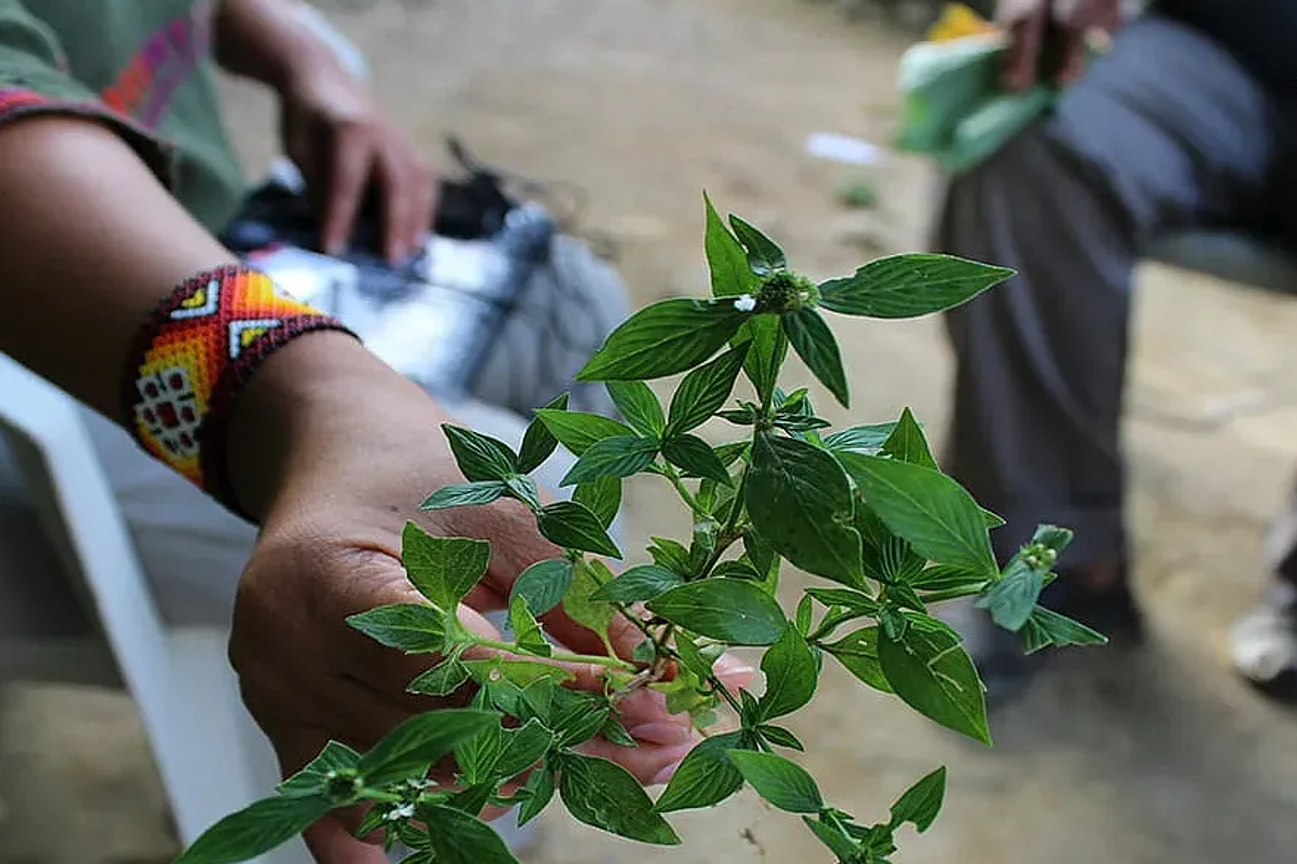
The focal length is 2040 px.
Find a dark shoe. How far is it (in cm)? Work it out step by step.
Location: (1010, 648)
Edges: (970, 656), (1134, 602)
Apparent span = sqrt((1134 - 970)**2 + (656 - 602)**2) = 173 px
True span ~ 12.8 cm
Distance from the camera = focal length * true span / apparent span = 2040 * 12.8 / 173 = 150.9 cm
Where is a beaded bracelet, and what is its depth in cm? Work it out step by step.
Location: (207, 366)
Edges: (158, 459), (258, 272)
Apparent span = sqrt((258 - 158)**2 + (459 - 272)**2) = 212 px
True span ~ 8.2 cm
Distance from the camera = focal length * true span / apparent span = 2040 * 8.2 / 212 = 78.9 cm
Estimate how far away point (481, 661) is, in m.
0.657
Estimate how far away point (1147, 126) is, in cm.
140.2
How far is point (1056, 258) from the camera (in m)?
1.385
